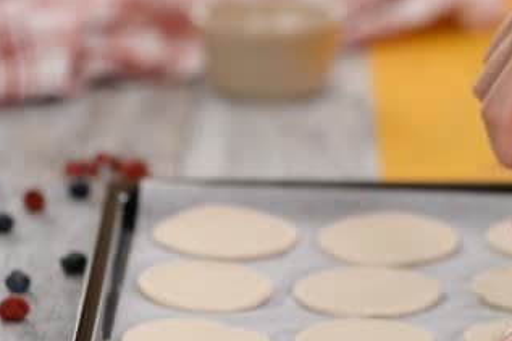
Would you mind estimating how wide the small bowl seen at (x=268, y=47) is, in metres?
0.102 m

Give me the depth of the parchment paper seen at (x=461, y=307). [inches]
56.7 in

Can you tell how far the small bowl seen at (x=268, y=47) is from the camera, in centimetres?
185.1 cm

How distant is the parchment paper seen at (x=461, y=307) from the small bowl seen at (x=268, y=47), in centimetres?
46.9 cm

